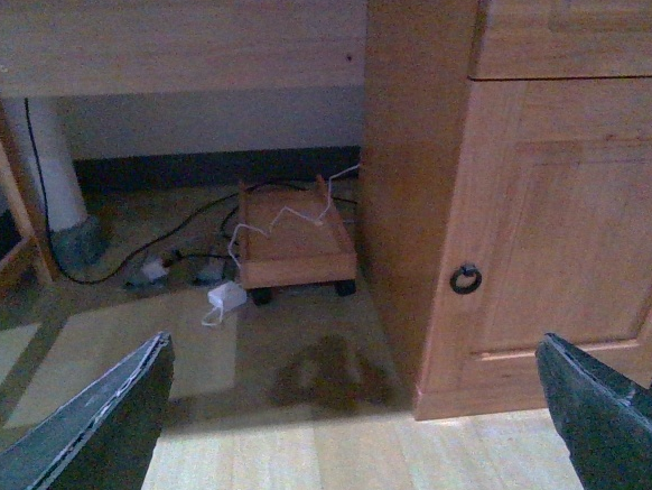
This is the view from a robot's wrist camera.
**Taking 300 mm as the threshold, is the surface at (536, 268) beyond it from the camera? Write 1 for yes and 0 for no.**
1

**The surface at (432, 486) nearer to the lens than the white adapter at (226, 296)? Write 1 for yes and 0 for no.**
1

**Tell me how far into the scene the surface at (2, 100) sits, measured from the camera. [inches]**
33.6 in.

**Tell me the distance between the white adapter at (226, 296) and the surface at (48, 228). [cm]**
It comes to 45.8 cm.

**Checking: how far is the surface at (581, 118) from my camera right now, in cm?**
49.2 cm.

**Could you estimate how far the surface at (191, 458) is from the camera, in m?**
Around 0.665 m.

